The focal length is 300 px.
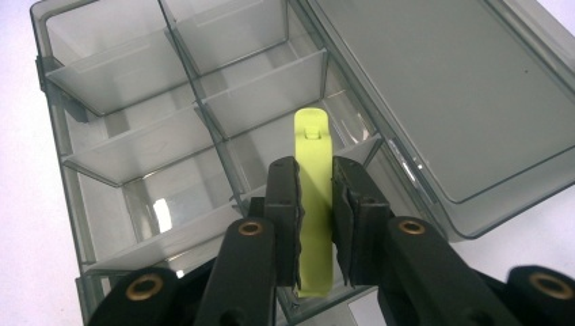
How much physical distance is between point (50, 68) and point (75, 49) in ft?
0.133

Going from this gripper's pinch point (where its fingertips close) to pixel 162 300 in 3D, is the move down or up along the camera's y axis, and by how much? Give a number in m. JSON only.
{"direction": "down", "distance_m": 0.018}

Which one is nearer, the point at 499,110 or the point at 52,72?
the point at 52,72

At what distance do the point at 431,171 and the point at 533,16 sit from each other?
0.125 metres

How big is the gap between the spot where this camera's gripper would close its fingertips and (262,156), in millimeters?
57

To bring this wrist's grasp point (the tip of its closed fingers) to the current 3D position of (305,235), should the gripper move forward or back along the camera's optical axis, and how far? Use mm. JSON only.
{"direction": "back", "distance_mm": 23}

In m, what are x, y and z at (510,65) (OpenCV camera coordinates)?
(0.131, -0.057, 0.171)

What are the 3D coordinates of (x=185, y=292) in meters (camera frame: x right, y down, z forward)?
(-0.021, 0.027, 0.060)

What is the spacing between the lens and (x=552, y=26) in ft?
0.581

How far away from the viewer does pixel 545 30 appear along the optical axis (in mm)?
177

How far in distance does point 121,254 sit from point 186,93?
0.342ft

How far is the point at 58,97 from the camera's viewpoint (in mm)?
144

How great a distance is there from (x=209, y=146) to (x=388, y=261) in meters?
0.121

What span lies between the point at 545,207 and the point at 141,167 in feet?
0.689

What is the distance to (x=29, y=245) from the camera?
155 mm

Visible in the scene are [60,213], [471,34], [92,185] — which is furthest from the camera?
[471,34]

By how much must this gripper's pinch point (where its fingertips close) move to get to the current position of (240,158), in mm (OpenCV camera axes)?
(-35, -9, 52)

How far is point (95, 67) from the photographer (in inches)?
5.77

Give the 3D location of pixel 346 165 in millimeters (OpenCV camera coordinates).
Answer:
(18, 1, 92)

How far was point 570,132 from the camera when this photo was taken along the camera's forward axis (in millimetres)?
155

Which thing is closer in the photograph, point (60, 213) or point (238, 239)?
point (238, 239)

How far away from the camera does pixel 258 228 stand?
2.69 inches

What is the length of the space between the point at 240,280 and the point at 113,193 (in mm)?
141

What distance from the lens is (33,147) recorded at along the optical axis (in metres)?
0.174

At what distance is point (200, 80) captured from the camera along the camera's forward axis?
7.21 inches

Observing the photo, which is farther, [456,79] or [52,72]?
[456,79]

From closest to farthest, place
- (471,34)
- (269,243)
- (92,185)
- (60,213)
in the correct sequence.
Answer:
(269,243) → (92,185) → (60,213) → (471,34)
